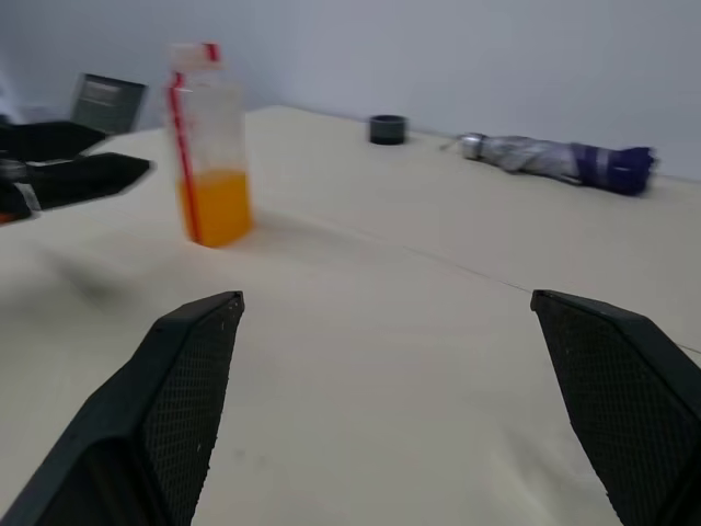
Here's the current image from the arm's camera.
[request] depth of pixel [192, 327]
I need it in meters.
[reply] 0.07 m
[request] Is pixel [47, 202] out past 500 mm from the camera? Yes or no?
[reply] no
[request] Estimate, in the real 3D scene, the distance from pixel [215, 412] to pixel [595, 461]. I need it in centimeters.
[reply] 7 cm
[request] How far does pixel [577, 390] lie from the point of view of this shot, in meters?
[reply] 0.08 m
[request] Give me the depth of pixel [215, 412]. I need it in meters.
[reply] 0.08 m
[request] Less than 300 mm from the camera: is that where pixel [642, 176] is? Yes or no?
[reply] no
